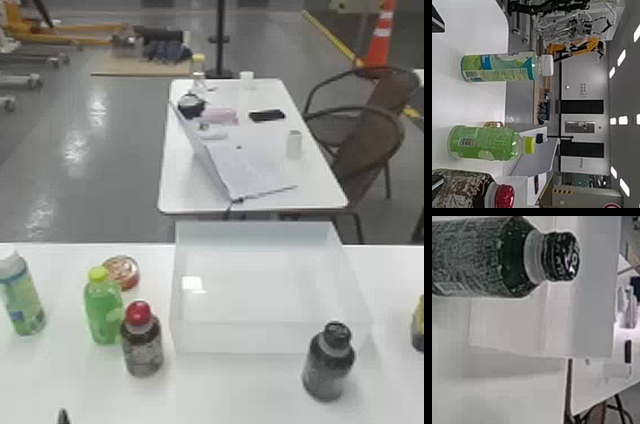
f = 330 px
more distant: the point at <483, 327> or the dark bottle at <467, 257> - The point at <483, 327>.
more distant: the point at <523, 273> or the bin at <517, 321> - The bin at <517, 321>.
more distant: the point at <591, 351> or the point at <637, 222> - The point at <637, 222>.
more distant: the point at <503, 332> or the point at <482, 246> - The point at <503, 332>.
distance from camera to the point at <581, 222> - 24 inches.
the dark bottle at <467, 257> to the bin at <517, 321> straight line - 4 inches.
